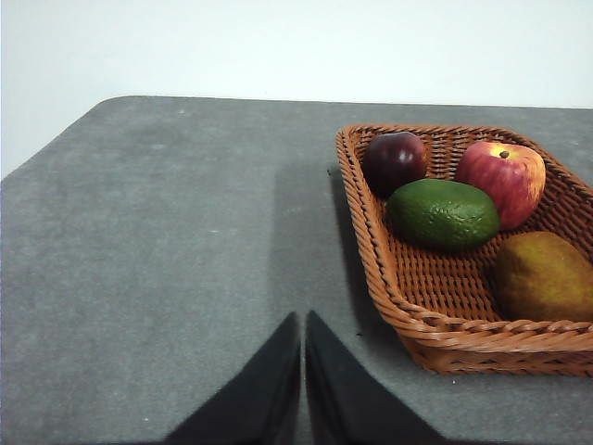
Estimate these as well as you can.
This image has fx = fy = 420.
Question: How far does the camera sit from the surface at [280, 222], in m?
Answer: 0.384m, roughly.

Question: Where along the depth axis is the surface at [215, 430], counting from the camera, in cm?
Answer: 6.9cm, roughly.

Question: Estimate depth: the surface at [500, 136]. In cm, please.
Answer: Roughly 43.0cm.

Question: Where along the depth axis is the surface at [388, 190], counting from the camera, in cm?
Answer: Depth: 39.3cm.

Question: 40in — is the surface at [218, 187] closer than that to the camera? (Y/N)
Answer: Y.

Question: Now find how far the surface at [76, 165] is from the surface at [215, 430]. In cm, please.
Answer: Estimated: 46.6cm.

